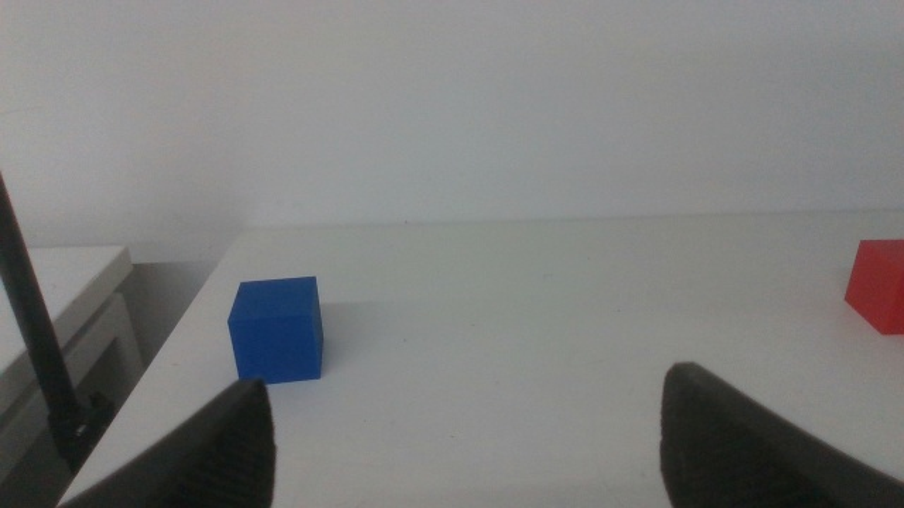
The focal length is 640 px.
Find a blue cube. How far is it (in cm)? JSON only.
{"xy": [274, 316], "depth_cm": 39.6}
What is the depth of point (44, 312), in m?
0.427
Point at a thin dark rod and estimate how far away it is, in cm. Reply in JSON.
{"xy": [20, 281], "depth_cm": 40.2}
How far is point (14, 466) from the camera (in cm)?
43.8
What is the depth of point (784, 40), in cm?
57.8
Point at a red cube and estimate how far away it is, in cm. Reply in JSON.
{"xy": [873, 295], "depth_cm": 45.9}
